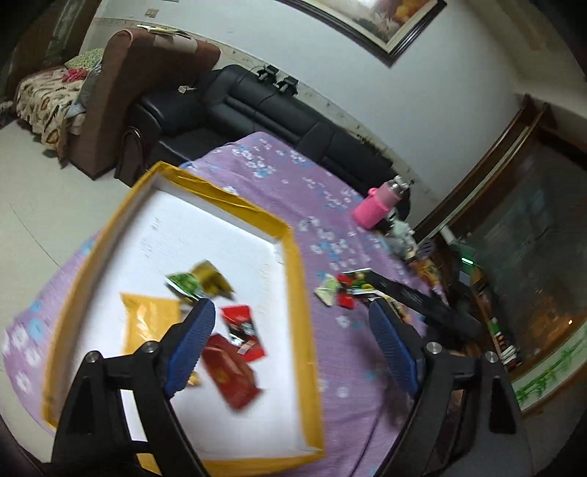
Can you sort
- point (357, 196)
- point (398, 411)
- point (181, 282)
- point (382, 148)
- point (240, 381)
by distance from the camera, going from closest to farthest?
point (240, 381), point (181, 282), point (398, 411), point (357, 196), point (382, 148)

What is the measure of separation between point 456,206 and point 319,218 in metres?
1.659

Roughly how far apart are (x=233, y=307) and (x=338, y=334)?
170 millimetres

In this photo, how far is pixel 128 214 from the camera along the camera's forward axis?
0.654 ft

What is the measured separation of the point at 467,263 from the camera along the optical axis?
0.186 m

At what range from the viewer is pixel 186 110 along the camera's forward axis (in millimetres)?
1065

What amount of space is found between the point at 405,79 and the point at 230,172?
171.3cm

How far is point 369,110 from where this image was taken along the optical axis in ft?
4.732

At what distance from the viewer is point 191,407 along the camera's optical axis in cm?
13.7

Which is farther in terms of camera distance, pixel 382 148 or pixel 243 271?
pixel 382 148

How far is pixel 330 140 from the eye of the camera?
4.663ft

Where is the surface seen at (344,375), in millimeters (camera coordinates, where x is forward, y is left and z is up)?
(264, -73, -182)

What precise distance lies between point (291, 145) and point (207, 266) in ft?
4.497

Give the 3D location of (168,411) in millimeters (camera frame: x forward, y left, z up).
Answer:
(44, 35, -49)

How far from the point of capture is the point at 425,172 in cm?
166.0

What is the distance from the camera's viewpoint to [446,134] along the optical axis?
142.0 cm

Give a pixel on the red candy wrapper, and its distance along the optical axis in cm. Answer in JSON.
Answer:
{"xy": [241, 330], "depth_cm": 21.0}
